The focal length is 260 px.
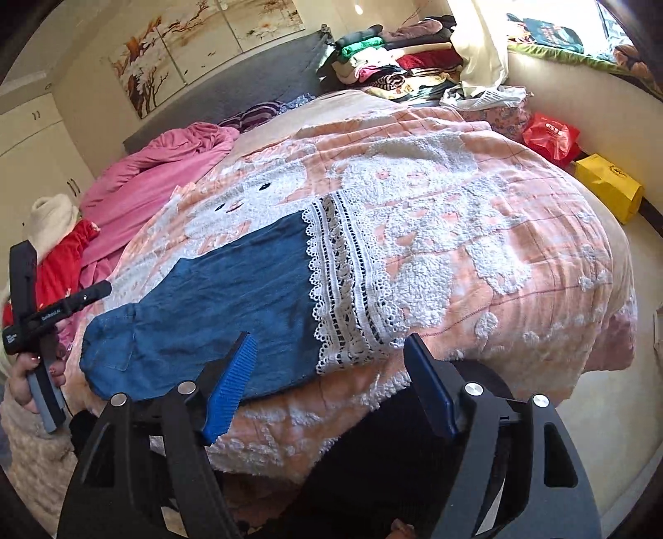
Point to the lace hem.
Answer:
[348,282]

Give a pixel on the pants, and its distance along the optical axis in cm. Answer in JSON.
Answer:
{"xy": [232, 290], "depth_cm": 27.3}

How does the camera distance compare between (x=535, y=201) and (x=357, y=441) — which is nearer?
(x=357, y=441)

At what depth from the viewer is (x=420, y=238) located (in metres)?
0.223

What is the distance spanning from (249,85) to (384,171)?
2.040m

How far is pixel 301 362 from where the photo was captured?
188 mm

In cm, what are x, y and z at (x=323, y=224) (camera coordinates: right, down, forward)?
(-0.6, -5.2, 27.7)

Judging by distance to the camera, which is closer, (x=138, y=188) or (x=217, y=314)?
(x=217, y=314)

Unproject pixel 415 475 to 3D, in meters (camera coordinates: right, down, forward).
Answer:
(0.053, 0.124, 0.111)

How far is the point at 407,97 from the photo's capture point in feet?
4.318

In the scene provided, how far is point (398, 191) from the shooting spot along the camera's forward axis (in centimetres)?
30.8

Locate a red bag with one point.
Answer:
[551, 137]

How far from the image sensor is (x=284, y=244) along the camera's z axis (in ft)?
0.938

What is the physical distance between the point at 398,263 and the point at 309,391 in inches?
5.16

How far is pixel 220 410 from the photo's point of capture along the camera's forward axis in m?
0.070

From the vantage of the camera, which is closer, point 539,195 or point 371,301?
point 371,301

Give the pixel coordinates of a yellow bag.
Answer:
(609, 187)

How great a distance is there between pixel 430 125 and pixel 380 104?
0.487 m

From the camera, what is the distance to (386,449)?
0.133 metres

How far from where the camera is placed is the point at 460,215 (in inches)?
9.23

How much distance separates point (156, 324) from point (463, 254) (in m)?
0.376
